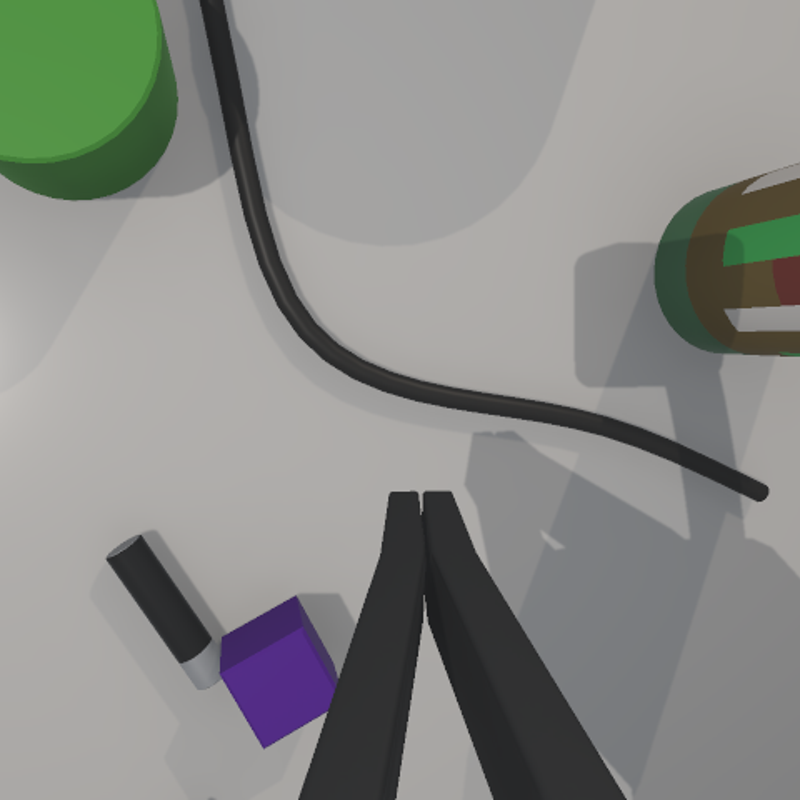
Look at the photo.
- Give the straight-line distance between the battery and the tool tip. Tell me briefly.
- 85 mm from the fingertips.
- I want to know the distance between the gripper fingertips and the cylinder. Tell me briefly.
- roughly 114 mm
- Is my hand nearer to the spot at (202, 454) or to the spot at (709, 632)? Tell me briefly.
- Go with the spot at (202, 454).
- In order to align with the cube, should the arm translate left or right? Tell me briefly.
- Left.
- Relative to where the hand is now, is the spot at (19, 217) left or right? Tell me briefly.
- Pretty sure it's left.
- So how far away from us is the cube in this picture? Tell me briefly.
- That's 172 mm.
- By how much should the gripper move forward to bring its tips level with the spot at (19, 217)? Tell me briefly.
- The spot at (19, 217) is 73 mm ahead.
